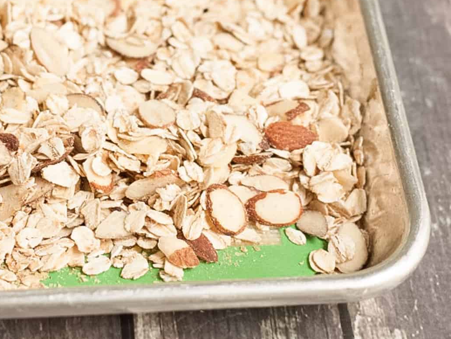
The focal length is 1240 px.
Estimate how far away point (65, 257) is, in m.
0.416
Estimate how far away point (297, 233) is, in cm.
42.9
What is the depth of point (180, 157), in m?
0.434
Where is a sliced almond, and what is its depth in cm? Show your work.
Position in the image: (275, 207)
Edges: (246, 208), (301, 207)
Size in pixels = sqrt((301 - 246)^2 + (208 - 207)^2) = 55 px
True size ≈ 1.9 cm
Distance = focal length * true size / size in pixels = 1240 * 1.9 / 55 = 42.8 cm
